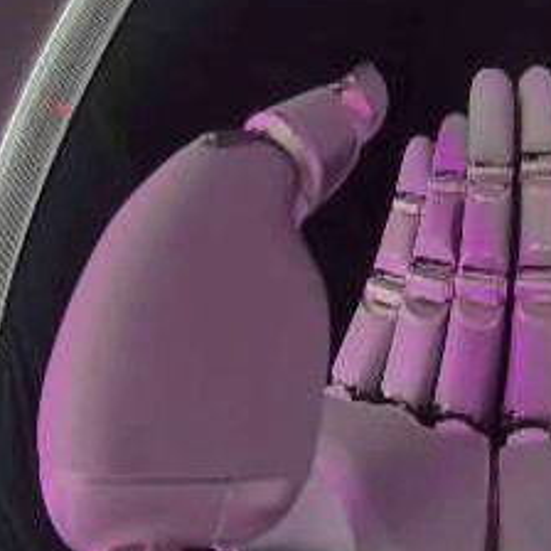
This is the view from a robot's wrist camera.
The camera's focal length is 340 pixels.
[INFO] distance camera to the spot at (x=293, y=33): 0.802 meters
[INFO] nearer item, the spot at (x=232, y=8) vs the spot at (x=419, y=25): the spot at (x=419, y=25)
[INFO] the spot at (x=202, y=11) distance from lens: 0.997 meters
